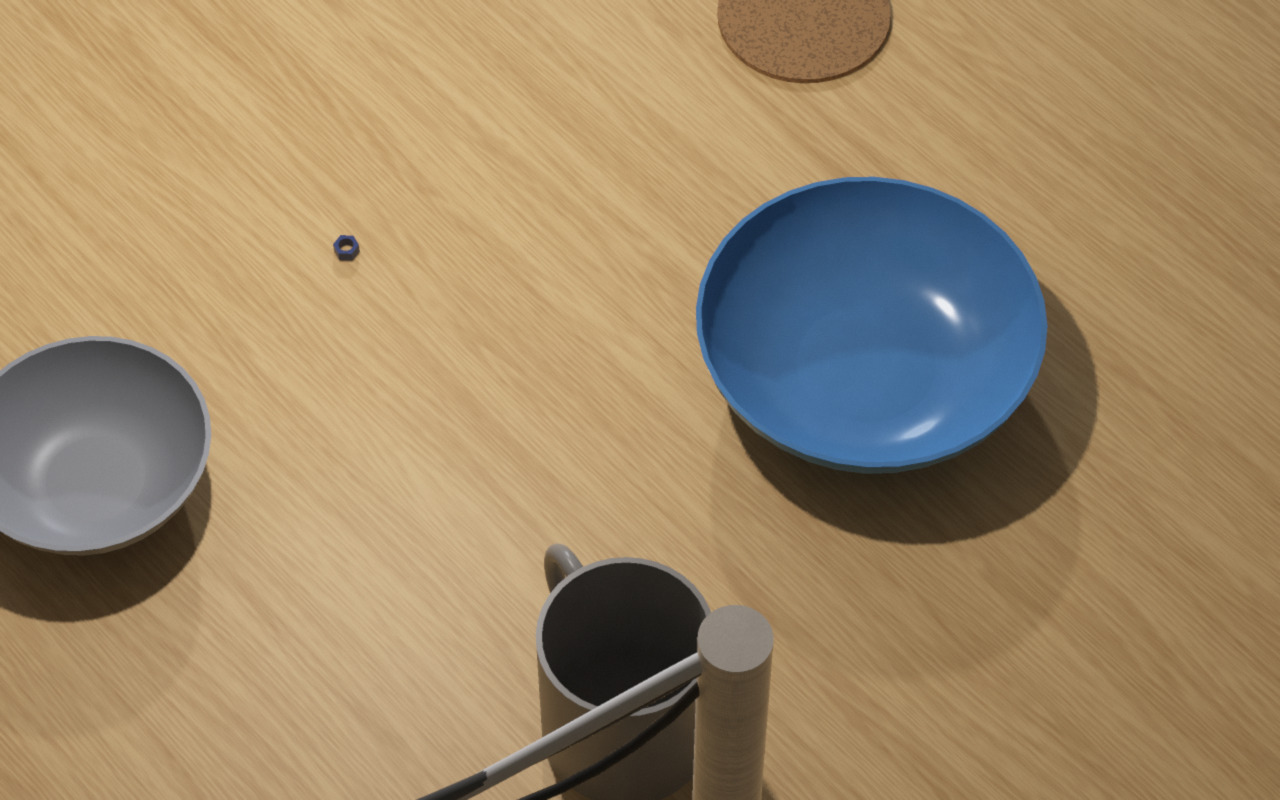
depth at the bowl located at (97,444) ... 5 feet
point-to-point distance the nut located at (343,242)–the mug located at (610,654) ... 1 foot
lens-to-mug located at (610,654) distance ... 5 feet
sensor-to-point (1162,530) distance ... 5 feet
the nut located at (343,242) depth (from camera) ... 6 feet
